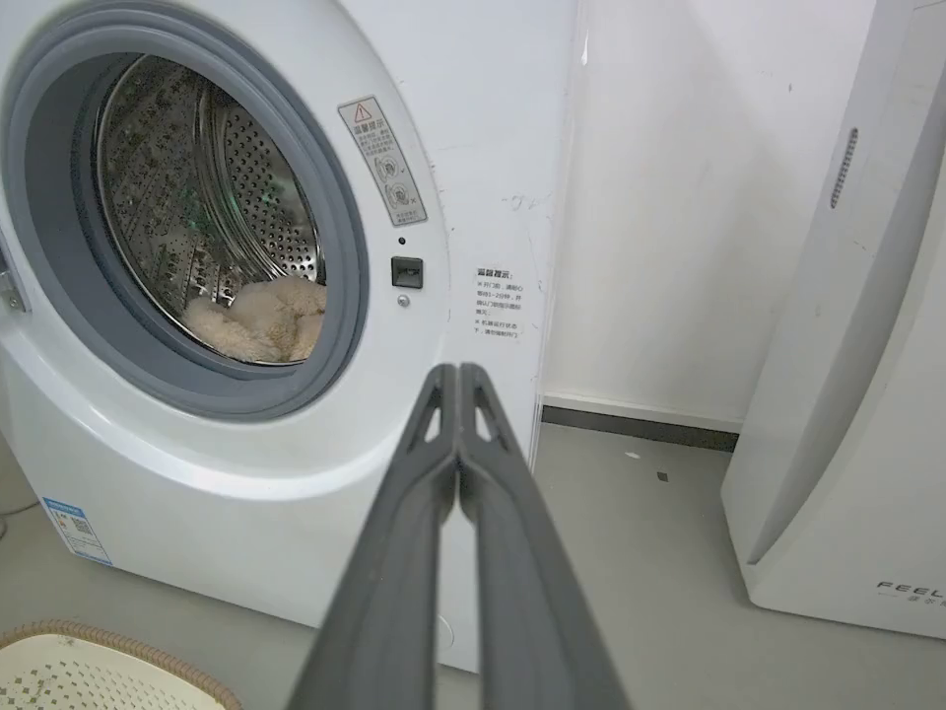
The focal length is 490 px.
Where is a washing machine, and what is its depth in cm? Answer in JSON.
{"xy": [107, 159], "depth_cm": 48.2}
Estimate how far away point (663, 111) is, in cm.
67.9
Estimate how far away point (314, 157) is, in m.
0.323
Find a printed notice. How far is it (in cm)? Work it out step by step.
Location: (502, 294)
Edge pixels: (498, 338), (500, 269)
Size in pixels = sqrt((500 - 498)^2 + (338 - 269)^2) = 69 px
Physical size: about 4.7 cm
Distance = focal length * physical size / size in pixels = 490 * 4.7 / 69 = 33.4 cm
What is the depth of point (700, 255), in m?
0.758
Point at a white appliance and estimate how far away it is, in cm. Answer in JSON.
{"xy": [905, 481], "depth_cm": 46.7}
